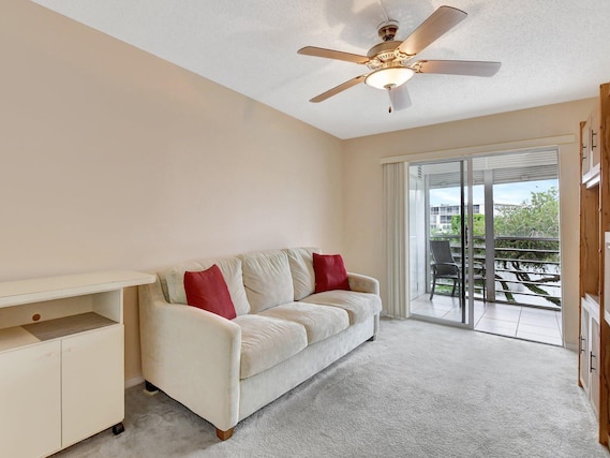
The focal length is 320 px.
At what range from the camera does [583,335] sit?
244cm

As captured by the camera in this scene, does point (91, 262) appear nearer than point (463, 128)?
Yes

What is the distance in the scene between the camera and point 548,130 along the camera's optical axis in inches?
137

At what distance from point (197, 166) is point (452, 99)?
8.64ft

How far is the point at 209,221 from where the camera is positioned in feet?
9.66

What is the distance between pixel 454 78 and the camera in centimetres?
285

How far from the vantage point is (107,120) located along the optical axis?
2244 millimetres

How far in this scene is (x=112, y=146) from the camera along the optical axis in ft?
7.44

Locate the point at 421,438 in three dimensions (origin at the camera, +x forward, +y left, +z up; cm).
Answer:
(190, -68, -123)

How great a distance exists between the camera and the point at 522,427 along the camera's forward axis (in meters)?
2.03

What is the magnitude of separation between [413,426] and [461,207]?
114 inches

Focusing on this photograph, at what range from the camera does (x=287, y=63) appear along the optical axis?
2551 millimetres

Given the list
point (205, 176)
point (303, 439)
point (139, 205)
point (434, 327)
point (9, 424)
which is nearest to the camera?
point (9, 424)

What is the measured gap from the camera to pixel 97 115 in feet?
7.18

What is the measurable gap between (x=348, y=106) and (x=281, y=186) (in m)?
1.15

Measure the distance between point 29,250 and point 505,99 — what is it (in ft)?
13.9

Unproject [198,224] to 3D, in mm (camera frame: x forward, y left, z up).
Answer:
(2852, 957, 39)

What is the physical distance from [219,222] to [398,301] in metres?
2.70

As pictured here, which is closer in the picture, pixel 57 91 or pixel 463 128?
pixel 57 91

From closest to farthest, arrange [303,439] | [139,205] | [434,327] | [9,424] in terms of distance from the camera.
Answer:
[9,424] → [303,439] → [139,205] → [434,327]

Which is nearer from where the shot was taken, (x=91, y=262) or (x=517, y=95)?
(x=91, y=262)

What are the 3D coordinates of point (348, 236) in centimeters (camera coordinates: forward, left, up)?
(488, -66, -11)

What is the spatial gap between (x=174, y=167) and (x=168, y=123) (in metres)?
0.36
